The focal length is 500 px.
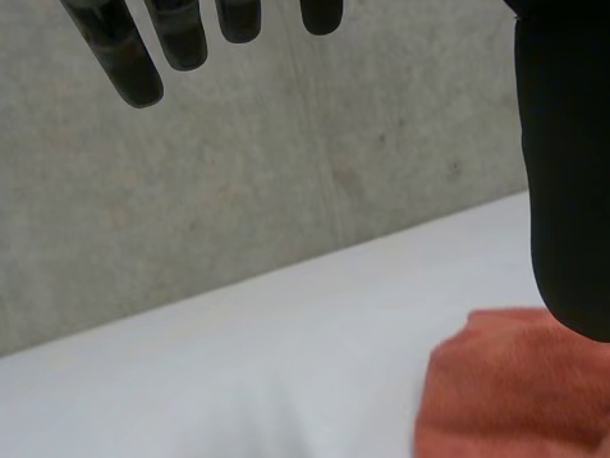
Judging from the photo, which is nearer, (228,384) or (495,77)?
(228,384)

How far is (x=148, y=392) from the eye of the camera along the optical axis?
0.505m

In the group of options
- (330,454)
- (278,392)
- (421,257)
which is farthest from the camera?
(421,257)

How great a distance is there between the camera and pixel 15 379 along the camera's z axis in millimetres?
628

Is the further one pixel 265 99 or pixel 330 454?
pixel 265 99

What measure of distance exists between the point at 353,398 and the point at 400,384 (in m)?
0.040

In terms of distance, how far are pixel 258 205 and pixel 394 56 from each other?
30.0cm

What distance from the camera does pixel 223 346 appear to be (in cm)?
56.2

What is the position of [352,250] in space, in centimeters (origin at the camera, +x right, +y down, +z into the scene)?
(7.3, 3.2, 76.8)

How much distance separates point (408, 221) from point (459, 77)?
0.793 ft

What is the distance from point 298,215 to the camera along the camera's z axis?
76.2 cm

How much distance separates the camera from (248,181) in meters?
0.736

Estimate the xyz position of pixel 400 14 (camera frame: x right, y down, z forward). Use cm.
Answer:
(14.2, -31.8, 72.9)

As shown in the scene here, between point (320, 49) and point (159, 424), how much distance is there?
52.7 cm

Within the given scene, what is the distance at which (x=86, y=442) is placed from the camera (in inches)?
17.72

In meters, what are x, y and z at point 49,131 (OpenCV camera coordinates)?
(-0.330, -0.127, 0.667)

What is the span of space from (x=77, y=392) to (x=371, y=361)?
0.320 m

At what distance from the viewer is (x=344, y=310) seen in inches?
22.44

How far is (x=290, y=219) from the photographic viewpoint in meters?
0.761

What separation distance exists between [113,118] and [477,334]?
543 mm

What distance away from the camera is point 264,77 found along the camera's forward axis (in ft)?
2.322

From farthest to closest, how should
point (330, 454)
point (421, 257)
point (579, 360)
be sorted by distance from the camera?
point (421, 257), point (330, 454), point (579, 360)

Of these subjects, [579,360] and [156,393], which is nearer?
[579,360]
